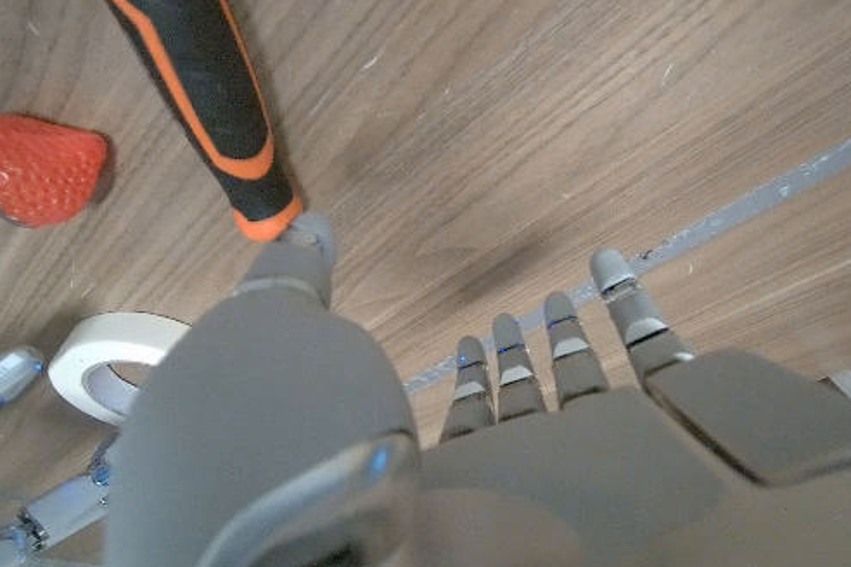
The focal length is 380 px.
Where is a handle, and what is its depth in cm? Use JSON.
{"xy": [182, 28], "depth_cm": 12.4}
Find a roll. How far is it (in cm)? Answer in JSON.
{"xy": [116, 336], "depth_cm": 24.9}
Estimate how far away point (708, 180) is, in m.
0.220
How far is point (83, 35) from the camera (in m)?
0.155
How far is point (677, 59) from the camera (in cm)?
17.6
